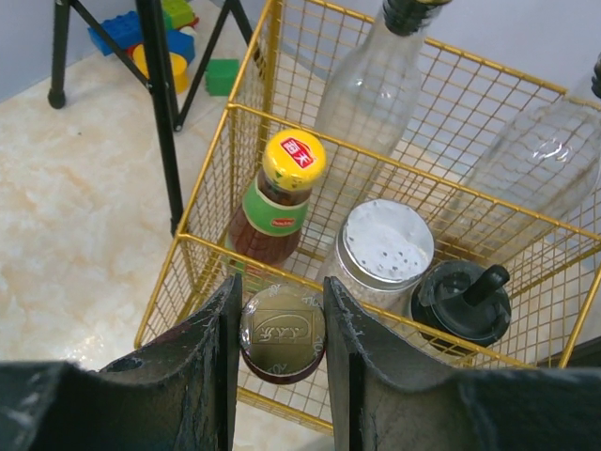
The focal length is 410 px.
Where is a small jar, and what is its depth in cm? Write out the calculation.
Position in the image: (379, 258)
Edges: (338, 232), (422, 272)
Span in the image = sqrt((422 - 338)**2 + (272 - 232)**2) = 93 px
Actual span ~ 5.4 cm
Depth = focal length * actual span / span in the image = 410 * 5.4 / 93 = 23.8 cm
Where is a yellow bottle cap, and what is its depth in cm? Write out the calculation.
Position in the image: (294, 157)
Edges: (266, 146), (321, 173)
Span in the image = sqrt((321 - 266)**2 + (173 - 146)**2) = 61 px
Actual span ~ 3.2 cm
Depth = focal length * actual span / span in the image = 410 * 3.2 / 61 = 21.5 cm
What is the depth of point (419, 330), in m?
0.256
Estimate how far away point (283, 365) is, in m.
0.117
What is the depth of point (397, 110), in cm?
23.4
